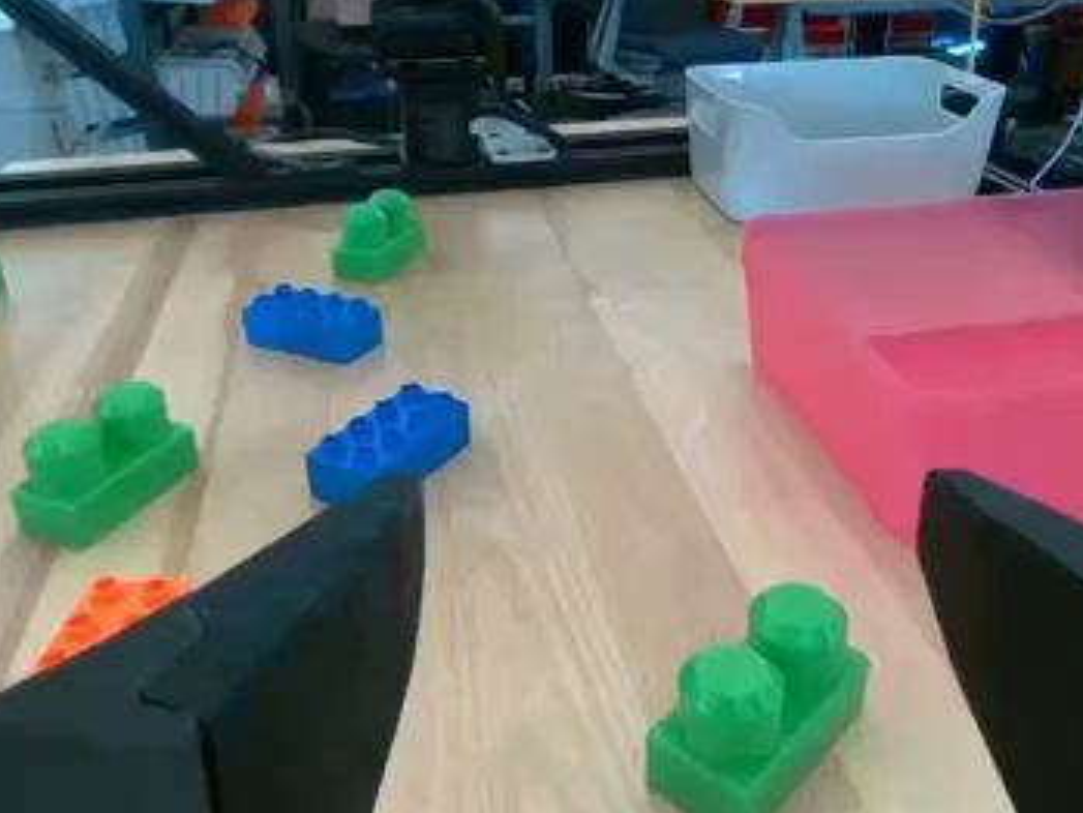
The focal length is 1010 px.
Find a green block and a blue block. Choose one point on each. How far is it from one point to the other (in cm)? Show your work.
Green block: at (774, 690), depth ≈ 23.9 cm
Blue block: at (401, 439), depth ≈ 38.0 cm
Offset across the image ≈ 12.1 cm
Depth offset = 38.0 − 23.9 = 14.1 cm
Distance = √(offset across the image² + depth offset²) = √(12.1² + 14.1²) = 18.6 cm
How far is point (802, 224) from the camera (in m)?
0.46
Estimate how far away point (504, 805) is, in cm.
25.3
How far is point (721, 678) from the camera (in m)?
0.24
